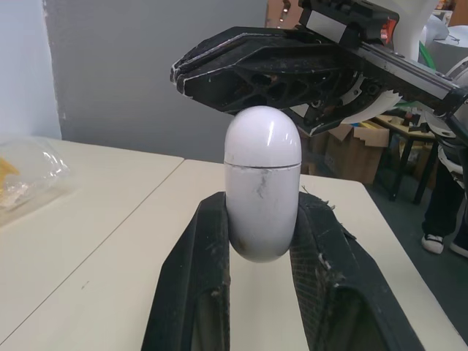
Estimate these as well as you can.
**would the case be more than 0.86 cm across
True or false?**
True.

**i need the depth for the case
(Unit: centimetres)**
7.4

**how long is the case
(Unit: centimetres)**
4.3

